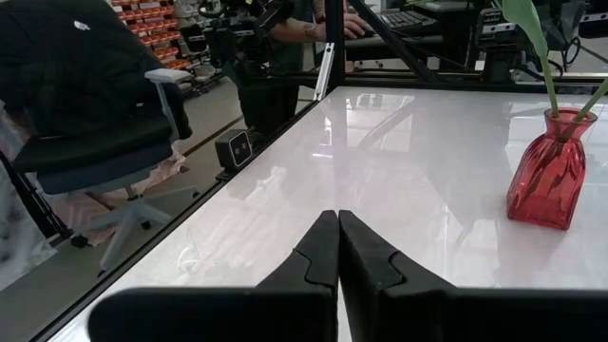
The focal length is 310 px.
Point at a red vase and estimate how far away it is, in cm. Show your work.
Location: (549, 175)
Edge pixels: (534, 223), (569, 108)
Span in pixels = sqrt((569 - 534)^2 + (223 - 108)^2) = 120 px
Real span ≈ 11.5 cm
Depth = focal length * real span / span in pixels = 310 * 11.5 / 120 = 29.7 cm
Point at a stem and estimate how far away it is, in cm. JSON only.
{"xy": [581, 113], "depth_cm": 26.6}
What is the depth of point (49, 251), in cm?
125.2
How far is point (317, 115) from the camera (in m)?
0.631
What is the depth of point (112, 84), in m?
0.991
